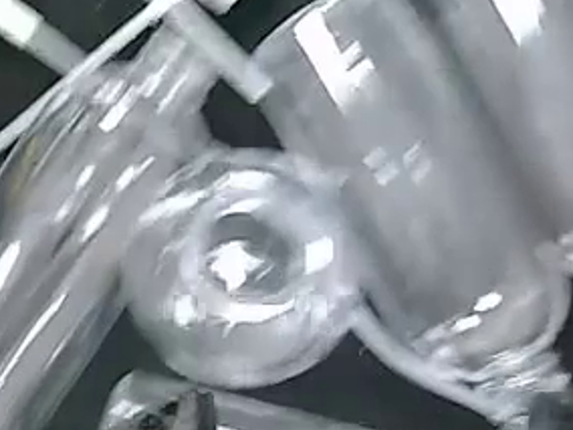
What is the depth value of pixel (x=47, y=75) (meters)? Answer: 0.237
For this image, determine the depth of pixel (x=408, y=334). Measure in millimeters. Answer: 228
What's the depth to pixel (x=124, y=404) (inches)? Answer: 8.9
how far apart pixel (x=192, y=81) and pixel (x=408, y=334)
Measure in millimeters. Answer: 81
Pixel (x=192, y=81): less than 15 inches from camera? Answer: Yes
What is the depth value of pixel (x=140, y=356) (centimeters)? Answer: 23.4
